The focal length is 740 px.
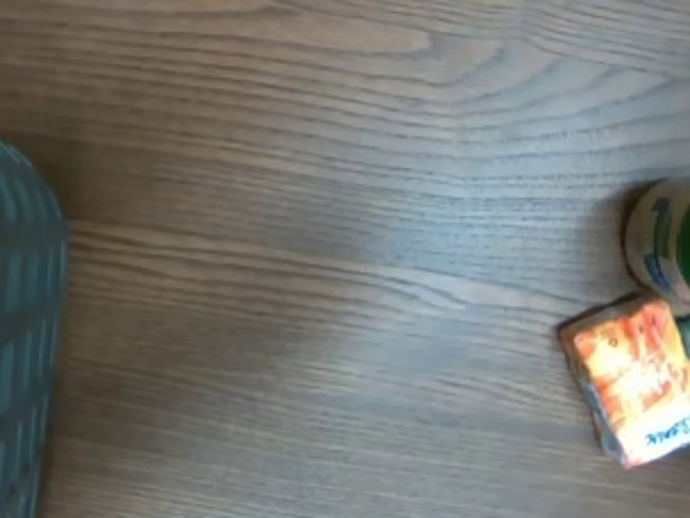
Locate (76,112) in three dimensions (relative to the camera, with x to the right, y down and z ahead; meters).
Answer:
(-0.136, -0.074, 0.375)

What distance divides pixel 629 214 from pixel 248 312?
206 millimetres

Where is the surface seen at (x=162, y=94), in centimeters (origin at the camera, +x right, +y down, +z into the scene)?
(-9.3, -8.4, 37.6)

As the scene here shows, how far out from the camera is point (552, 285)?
1.277ft

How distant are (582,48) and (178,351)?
0.863 ft

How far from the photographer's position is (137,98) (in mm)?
376

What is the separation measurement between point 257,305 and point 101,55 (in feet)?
0.490

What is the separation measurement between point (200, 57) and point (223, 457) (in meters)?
0.207

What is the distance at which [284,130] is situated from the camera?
379 mm

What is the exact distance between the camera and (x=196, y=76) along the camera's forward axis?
1.233ft

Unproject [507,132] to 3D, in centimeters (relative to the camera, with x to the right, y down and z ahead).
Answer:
(8.5, -6.6, 38.3)

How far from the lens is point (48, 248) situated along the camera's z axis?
0.324 meters

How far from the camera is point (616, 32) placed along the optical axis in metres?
0.382

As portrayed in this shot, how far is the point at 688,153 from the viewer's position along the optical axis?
1.270 ft

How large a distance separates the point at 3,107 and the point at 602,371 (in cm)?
32.8

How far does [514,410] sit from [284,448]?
0.123m

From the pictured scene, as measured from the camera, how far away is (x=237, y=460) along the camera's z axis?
390 millimetres

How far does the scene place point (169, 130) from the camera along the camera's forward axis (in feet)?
1.238
